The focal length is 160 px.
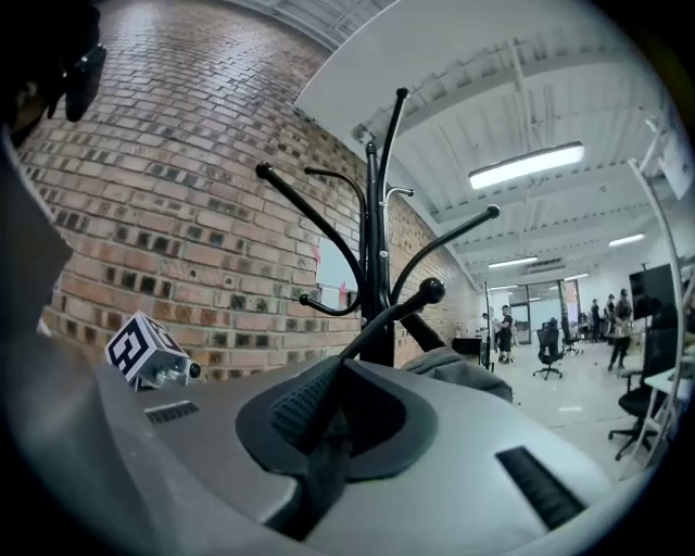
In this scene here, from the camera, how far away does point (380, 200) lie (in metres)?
0.269

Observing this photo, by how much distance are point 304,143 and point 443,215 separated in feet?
7.410

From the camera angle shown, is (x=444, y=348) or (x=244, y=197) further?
(x=244, y=197)

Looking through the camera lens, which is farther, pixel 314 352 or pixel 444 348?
pixel 314 352

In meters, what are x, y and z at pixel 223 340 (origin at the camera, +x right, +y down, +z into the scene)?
(-0.375, 0.200, 0.419)

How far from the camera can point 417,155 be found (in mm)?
1392

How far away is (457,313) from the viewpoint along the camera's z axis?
7.744 ft

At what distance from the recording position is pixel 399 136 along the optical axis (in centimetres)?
120.8

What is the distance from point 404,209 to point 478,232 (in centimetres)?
218.9

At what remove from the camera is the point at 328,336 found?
26.88 inches

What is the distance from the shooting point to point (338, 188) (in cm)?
85.5

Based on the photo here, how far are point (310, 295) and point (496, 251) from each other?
12.602ft

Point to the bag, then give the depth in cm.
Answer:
(462, 371), 12.7 cm

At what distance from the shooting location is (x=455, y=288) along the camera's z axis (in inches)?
95.35

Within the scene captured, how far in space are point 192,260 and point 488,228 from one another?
363.1 cm

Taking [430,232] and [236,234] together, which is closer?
[236,234]

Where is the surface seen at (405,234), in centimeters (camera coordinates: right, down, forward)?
(52.3, -36.0, 134.2)

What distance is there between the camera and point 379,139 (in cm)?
122.4
